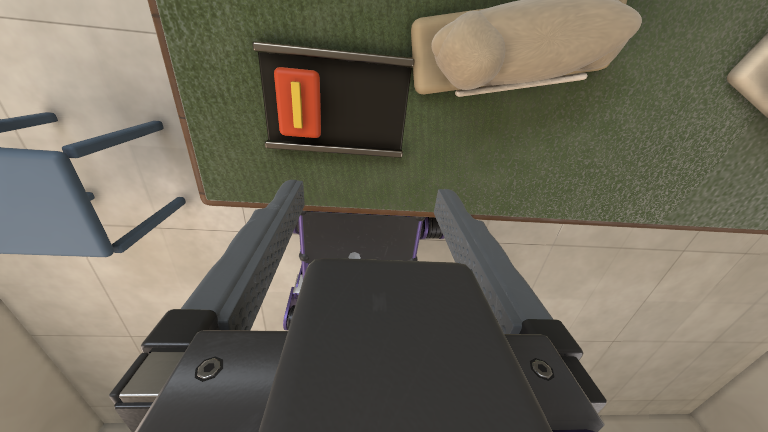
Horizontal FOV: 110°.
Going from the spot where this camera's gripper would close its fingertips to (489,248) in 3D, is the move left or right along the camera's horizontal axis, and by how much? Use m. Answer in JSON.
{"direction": "right", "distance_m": 0.052}

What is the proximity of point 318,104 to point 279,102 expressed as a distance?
53 mm

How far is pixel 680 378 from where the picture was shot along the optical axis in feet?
7.392

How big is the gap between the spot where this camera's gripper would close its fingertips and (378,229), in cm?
55.3

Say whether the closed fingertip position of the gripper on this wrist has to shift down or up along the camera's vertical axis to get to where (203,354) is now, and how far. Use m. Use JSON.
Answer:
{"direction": "down", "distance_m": 0.039}

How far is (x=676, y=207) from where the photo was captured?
0.548m

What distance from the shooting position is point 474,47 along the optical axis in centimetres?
30.4

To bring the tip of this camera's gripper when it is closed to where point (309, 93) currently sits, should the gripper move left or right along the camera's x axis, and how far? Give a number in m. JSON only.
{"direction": "left", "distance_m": 0.094}

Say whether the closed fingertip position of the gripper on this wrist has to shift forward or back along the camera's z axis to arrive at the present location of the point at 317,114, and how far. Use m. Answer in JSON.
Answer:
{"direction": "forward", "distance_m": 0.221}

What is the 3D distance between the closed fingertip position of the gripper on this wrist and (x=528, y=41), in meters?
0.297

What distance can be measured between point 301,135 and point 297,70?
0.085 metres

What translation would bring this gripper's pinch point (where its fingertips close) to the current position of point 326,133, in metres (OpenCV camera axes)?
(-0.084, -0.121, 0.270)

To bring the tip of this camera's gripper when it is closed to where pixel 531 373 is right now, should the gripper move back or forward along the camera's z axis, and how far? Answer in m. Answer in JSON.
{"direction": "back", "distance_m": 0.111}

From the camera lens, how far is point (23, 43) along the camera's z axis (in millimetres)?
928

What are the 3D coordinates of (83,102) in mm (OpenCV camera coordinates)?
(-1130, -427, 1025)

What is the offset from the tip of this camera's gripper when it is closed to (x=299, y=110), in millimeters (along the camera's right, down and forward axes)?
(-109, -135, 210)

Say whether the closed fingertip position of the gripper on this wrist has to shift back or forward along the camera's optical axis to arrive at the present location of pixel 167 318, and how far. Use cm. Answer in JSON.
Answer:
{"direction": "back", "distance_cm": 9.9}

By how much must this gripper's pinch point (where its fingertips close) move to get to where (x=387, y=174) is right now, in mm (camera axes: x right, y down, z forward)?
(14, -61, 312)

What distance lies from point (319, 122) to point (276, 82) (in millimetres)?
73

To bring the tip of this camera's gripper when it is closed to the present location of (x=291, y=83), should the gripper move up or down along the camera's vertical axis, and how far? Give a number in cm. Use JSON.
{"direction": "up", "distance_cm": 16.4}
